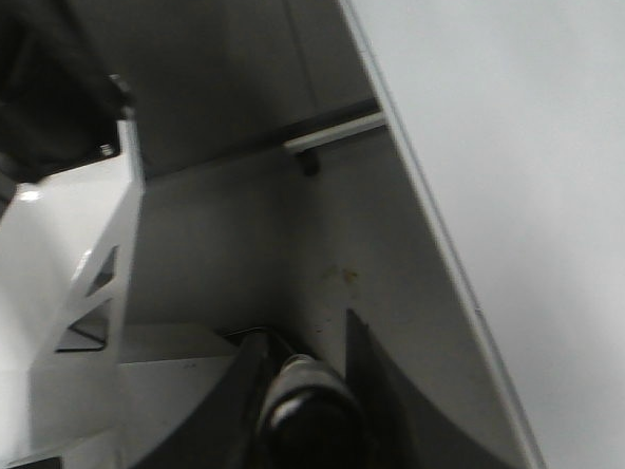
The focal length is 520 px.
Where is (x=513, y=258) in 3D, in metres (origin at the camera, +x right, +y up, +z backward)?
(0.144, -0.017, -0.378)

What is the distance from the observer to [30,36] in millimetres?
335

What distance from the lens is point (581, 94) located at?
0.326 meters

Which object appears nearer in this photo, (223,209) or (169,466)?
(169,466)

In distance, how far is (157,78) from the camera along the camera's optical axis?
3.273 feet

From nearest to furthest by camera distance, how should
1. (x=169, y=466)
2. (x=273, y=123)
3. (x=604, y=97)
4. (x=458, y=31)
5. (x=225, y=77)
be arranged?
(x=169, y=466)
(x=604, y=97)
(x=458, y=31)
(x=225, y=77)
(x=273, y=123)

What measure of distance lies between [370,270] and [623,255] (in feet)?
2.752

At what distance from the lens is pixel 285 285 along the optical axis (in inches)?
45.81

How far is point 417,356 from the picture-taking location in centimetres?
106.2

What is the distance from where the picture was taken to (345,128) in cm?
122.8

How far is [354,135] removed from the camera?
1.260m

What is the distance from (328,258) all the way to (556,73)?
2.800 feet

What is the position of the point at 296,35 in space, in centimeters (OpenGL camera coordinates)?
(-3.1, 37.0, -96.7)

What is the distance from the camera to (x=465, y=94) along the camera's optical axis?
41.1cm

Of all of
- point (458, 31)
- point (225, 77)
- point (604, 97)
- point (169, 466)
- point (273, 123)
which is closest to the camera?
point (169, 466)

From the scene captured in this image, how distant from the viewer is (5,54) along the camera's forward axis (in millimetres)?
322

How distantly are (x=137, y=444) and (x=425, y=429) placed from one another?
0.554 metres

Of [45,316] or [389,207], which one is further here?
[389,207]

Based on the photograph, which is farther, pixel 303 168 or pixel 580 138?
pixel 303 168

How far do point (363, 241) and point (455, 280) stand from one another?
2.430 feet

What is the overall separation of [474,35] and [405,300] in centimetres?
76.6

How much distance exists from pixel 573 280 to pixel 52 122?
37.3cm

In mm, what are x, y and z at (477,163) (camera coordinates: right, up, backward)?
(127, 55, -403)
